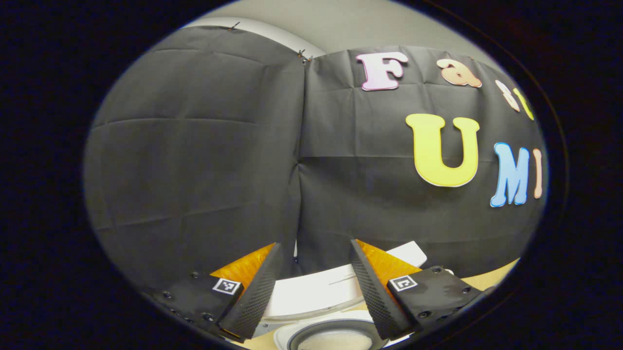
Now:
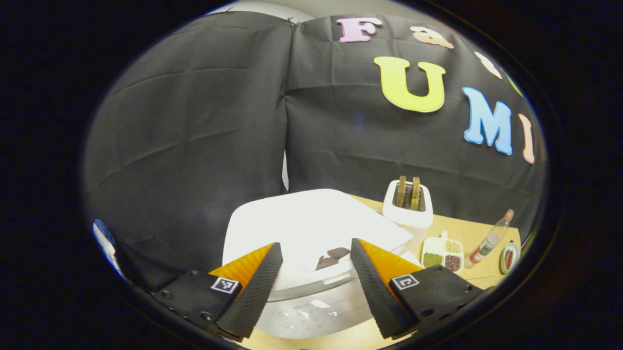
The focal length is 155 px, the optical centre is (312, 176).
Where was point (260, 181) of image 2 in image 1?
hidden
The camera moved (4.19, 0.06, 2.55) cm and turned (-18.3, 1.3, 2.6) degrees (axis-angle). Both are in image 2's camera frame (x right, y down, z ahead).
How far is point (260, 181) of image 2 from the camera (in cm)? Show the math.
In image 1: hidden, so can't triangulate
Estimated depth ~ 72.3 cm
